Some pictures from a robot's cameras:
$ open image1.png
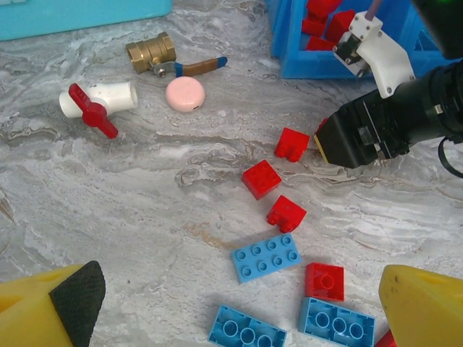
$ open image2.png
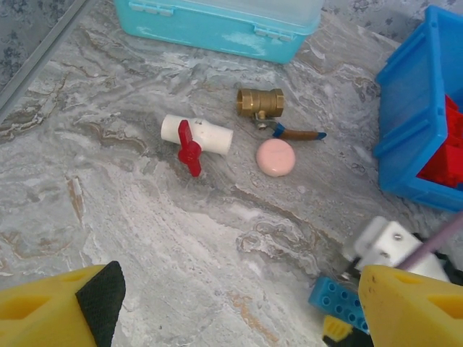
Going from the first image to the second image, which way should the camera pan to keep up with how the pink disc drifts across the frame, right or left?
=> right
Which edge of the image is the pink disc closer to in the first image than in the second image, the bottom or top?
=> top
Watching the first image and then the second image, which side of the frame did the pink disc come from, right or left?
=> left
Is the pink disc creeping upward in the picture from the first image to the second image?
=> no
